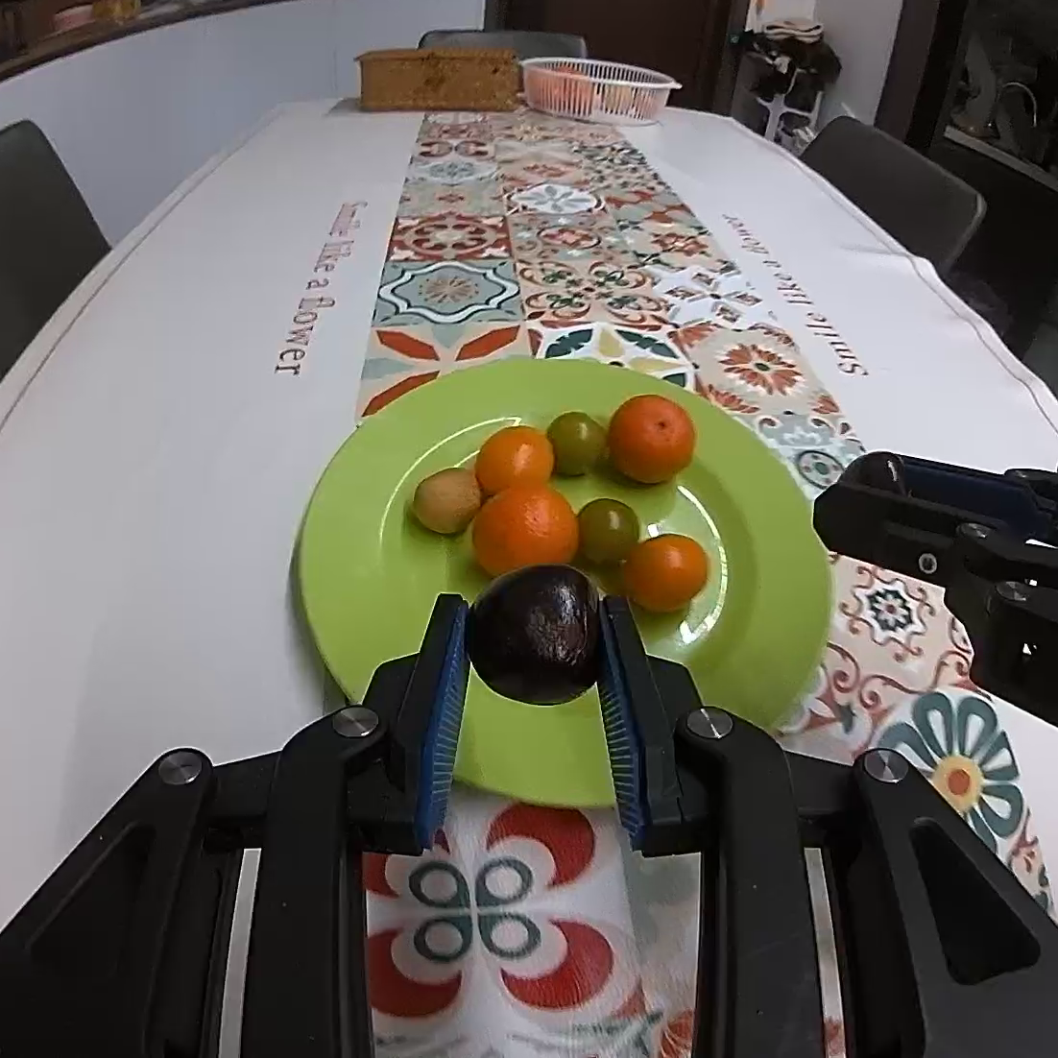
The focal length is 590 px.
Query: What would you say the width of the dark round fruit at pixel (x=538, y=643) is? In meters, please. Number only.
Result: 0.026
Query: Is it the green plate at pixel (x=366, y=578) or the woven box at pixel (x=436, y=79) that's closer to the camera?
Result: green plate
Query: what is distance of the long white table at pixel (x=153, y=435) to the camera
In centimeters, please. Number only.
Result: 28.2
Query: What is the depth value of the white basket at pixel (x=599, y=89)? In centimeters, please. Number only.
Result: 76.9
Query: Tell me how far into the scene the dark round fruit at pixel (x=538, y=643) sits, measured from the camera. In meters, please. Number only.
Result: 0.105
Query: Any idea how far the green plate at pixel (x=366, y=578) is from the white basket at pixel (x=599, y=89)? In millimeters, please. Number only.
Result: 842
